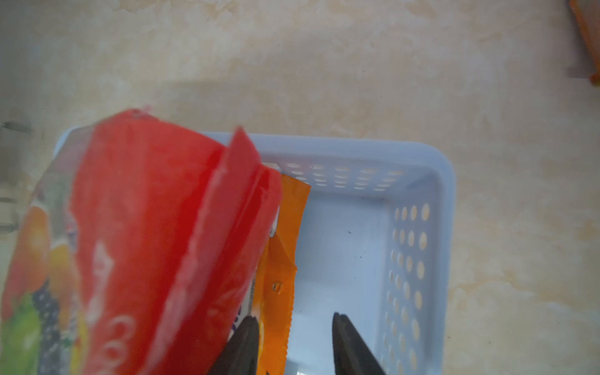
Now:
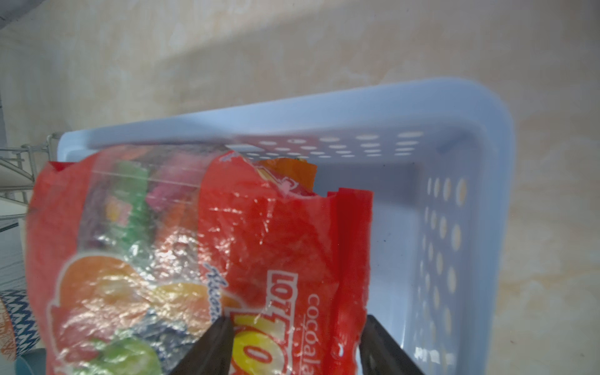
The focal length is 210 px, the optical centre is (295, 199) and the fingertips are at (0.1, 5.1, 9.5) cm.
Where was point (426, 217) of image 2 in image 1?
[393, 235]
